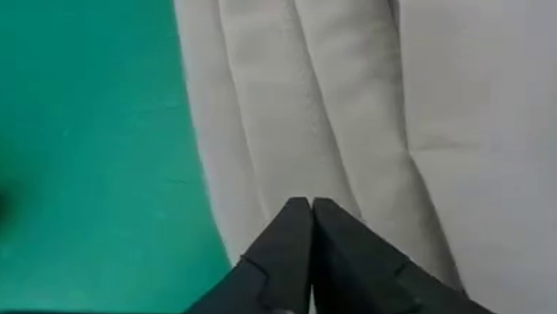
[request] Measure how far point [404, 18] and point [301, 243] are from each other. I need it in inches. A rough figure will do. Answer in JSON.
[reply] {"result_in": 5}
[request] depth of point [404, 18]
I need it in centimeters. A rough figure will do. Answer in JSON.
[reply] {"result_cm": 18}
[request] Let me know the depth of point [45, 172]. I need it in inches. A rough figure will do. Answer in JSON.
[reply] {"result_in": 7}
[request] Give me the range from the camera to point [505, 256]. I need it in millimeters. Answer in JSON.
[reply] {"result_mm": 158}
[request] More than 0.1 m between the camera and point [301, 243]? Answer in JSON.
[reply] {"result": false}
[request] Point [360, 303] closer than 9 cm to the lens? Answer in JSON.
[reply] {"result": true}
